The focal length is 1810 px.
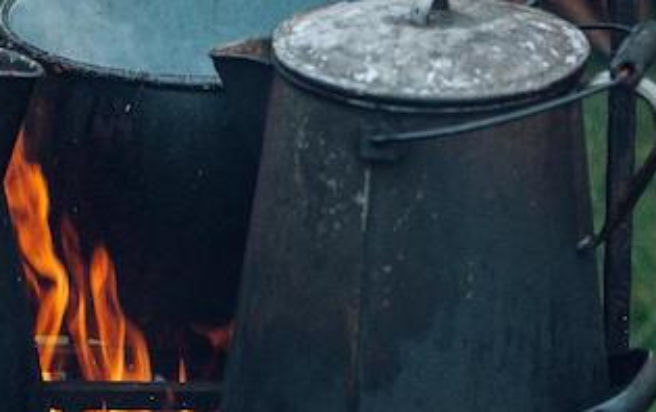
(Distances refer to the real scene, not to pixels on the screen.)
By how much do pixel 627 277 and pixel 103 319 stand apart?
0.66 meters

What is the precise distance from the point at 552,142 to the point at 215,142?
1.45ft

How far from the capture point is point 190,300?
2.23m

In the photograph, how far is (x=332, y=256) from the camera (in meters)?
1.84

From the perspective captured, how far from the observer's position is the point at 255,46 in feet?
6.60

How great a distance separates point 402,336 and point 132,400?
0.52 m

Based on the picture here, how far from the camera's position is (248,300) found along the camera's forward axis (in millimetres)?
1961

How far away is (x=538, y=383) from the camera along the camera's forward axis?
1.90 metres

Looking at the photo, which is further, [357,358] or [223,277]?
[223,277]

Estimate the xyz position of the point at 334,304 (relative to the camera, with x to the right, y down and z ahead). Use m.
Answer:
(0.01, 0.10, 1.85)

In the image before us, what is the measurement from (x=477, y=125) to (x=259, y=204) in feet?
1.02

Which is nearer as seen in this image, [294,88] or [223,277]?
[294,88]

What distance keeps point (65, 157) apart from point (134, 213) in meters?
0.11

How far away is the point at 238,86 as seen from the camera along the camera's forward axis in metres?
2.04

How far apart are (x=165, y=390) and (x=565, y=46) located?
68 cm

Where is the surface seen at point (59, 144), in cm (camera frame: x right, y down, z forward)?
(-32, -7, 218)

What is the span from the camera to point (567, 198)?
1.89 metres

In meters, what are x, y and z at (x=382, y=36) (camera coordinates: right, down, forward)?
(0.05, -0.17, 1.87)

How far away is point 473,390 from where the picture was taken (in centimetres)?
187

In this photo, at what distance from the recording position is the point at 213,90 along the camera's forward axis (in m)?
2.09
